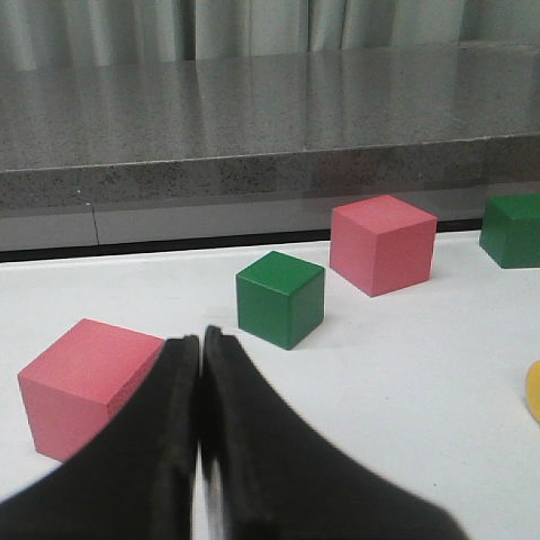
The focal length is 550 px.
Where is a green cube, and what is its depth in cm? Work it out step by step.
Pixel: (280, 287)
Endpoints: (280, 253), (280, 345)
Apparent size = 345 - 253 = 92 px
True size ~ 7.0 cm
Distance from the camera = focal length * true size / apparent size = 550 * 7.0 / 92 = 41.8 cm
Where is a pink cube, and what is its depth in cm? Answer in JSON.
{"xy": [383, 235], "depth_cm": 43.0}
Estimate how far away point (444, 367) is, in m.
0.372
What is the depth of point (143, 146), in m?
0.546
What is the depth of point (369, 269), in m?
0.445
